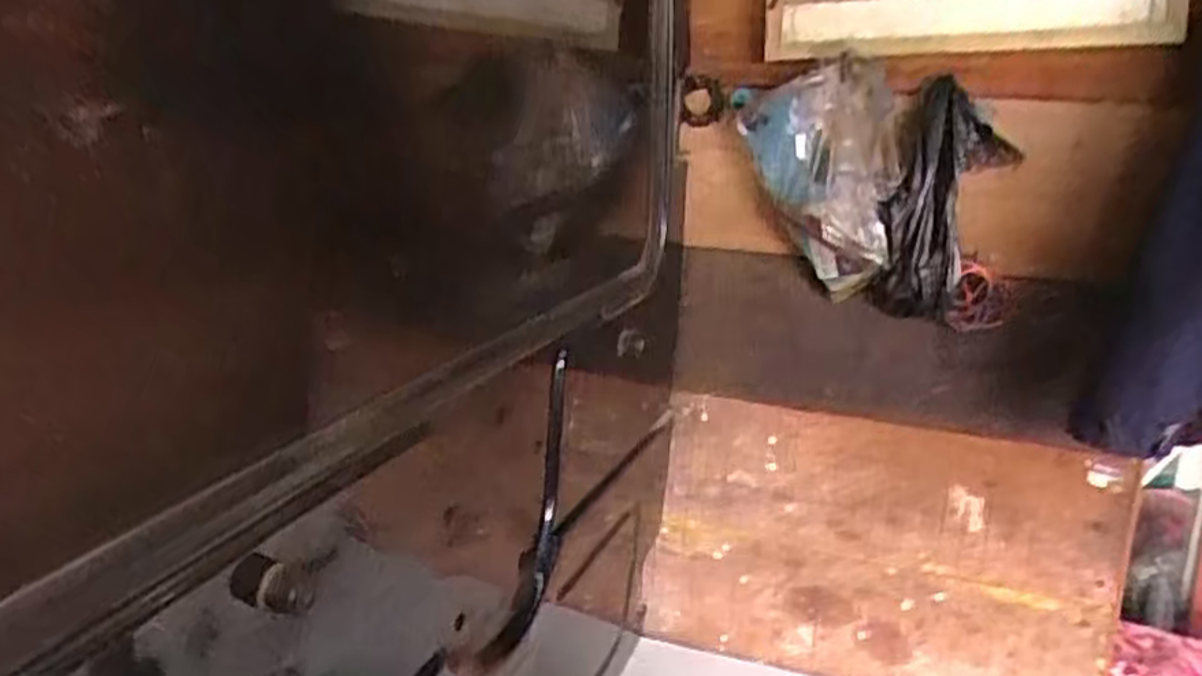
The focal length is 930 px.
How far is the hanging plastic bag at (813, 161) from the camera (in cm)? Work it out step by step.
Edges: (799, 74), (879, 272)
Physical size ≈ 23.5 cm
Apparent size = √((879 − 799)² + (272 − 74)²) = 214 px
Depth = focal length × physical size / apparent size = 930 × 23.5 / 214 = 102.1 cm
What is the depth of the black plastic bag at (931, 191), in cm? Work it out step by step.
Edges: (975, 102), (886, 313)
Physical size ≈ 24.9 cm
Apparent size = √((975 − 886)² + (313 − 102)²) = 229 px
Depth = focal length × physical size / apparent size = 930 × 24.9 / 229 = 101.1 cm
